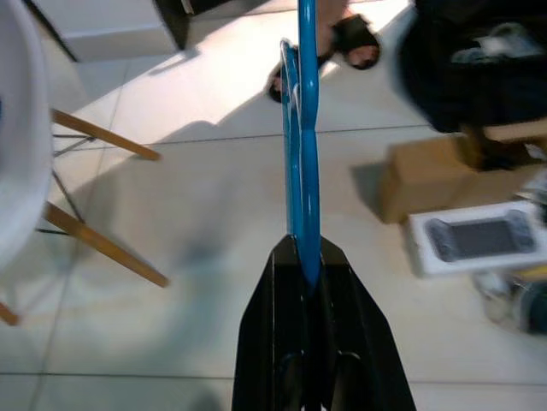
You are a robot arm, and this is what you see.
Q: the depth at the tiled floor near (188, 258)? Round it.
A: That's 31 inches.
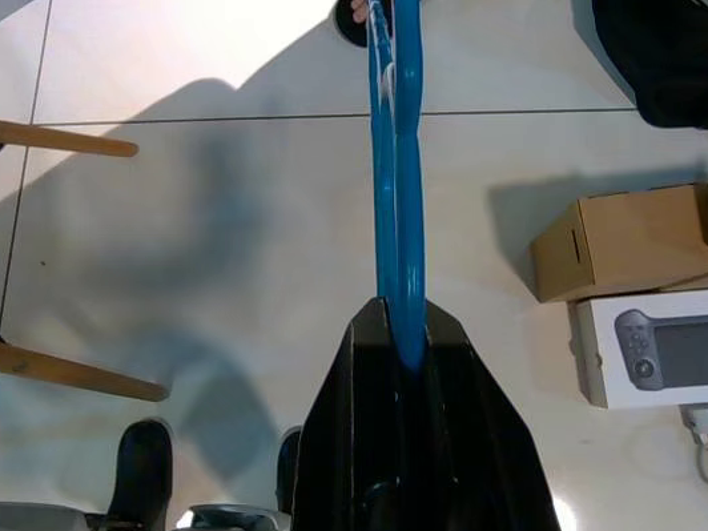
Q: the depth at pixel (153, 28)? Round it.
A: That's 31 inches.
